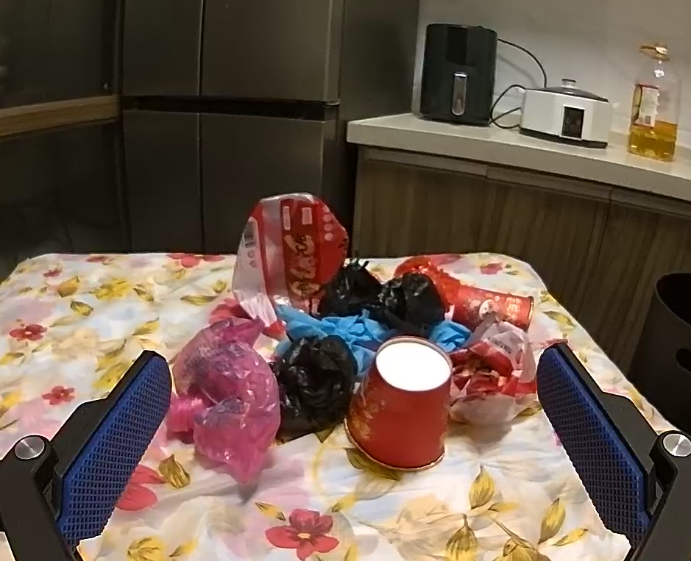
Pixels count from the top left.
- Can you tell if the spot at pixel (597, 324) is closer to the camera than the spot at pixel (87, 466)? True or false?
- False
- Can you tell if the spot at pixel (410, 46) is closer to the camera than the spot at pixel (491, 136)? True or false?
- False
- If I'm looking through this camera, how far away is the spot at pixel (104, 102)?
- Approx. 115.7 cm
- Tell me if the spot at pixel (215, 120) is beyond 200 cm from the camera. True or false?
- False
- Between the spot at pixel (215, 120) and the spot at pixel (104, 102), how far is it?
- Approx. 46.3 cm
- Please give distance of the spot at pixel (52, 161) from the spot at pixel (87, 466).
- Approx. 134.2 cm
- The spot at pixel (597, 324) is how far from the spot at pixel (491, 136)?
- Approx. 53.5 cm
- How far does the spot at pixel (52, 161) lie from the point of view of this shot?
- Approx. 107.6 cm
